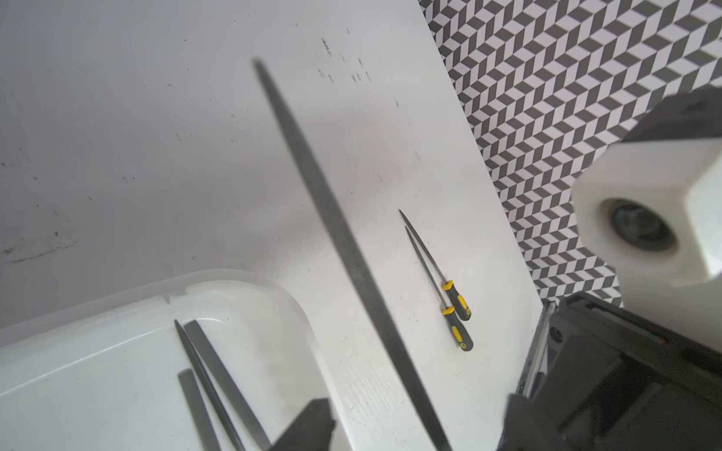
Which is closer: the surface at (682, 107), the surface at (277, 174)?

surface at (682, 107)

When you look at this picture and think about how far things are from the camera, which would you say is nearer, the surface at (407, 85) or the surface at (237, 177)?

surface at (237, 177)

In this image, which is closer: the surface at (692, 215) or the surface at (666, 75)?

surface at (692, 215)

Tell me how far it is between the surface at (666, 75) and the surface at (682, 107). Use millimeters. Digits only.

582

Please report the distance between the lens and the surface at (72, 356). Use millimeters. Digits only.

183

